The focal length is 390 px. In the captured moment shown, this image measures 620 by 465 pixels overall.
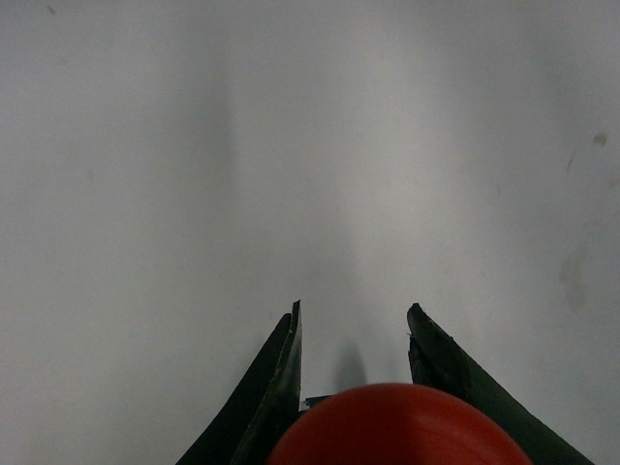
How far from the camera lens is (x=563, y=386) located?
4.97 inches

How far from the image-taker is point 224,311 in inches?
5.41

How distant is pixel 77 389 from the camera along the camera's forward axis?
12.9 centimetres

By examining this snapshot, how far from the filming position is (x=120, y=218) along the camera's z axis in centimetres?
15.1

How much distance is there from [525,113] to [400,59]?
59mm

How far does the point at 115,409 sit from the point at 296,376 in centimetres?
7.5

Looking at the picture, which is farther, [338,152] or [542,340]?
[338,152]

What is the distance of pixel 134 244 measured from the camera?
147 millimetres

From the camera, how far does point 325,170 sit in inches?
6.20

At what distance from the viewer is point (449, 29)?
183 millimetres

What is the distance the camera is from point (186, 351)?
133mm

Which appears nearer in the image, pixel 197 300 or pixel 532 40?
pixel 197 300

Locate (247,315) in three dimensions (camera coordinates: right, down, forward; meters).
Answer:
(-0.025, 0.026, 0.137)

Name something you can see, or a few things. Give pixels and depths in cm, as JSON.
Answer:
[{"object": "table", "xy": [291, 145], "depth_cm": 16.2}]

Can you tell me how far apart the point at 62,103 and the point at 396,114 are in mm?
146

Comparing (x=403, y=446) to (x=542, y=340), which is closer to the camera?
(x=403, y=446)

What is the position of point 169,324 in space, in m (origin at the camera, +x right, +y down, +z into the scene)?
(-0.052, 0.029, 0.136)

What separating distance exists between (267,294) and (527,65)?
155 mm
